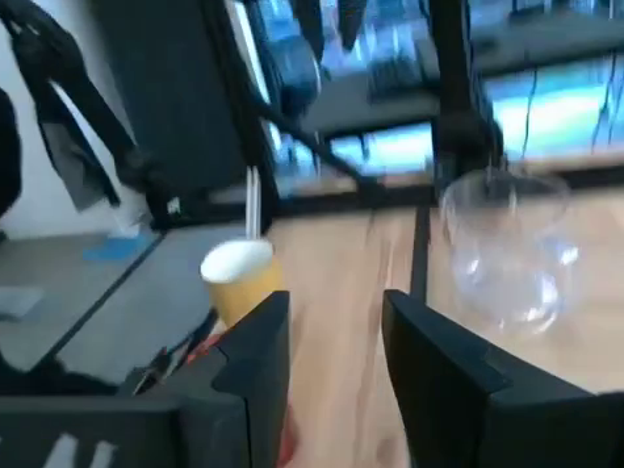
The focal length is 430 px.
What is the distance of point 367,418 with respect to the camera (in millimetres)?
414

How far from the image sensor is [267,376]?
0.07 meters

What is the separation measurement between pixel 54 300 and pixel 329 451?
252.6cm

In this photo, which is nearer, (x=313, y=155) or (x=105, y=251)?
(x=313, y=155)

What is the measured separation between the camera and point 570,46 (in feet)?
3.03

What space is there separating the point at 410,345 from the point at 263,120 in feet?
2.30

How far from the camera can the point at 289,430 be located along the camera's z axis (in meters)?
0.42

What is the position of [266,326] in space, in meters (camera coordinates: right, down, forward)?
(-0.009, 0.018, 0.081)

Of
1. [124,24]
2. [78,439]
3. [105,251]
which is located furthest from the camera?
[105,251]

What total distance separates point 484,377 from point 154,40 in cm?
203.9

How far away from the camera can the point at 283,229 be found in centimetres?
79.3

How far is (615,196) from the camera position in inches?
25.25

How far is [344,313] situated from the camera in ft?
1.82

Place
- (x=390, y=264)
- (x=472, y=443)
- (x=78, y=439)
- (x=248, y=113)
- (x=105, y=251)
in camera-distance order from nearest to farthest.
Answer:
(x=78, y=439) → (x=472, y=443) → (x=390, y=264) → (x=248, y=113) → (x=105, y=251)

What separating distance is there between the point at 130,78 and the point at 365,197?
1548 millimetres

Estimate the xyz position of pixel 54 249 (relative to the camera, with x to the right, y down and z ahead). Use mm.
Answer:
(-1883, 111, 3051)

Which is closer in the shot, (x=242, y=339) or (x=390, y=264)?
(x=242, y=339)

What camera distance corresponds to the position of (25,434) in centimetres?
3.4

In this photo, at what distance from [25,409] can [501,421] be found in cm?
5.4

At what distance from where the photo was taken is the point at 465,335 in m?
0.08

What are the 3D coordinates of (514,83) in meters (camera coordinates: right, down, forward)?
(0.454, -0.338, 0.964)

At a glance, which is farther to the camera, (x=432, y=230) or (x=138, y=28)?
(x=138, y=28)

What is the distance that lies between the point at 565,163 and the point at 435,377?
2.658 ft
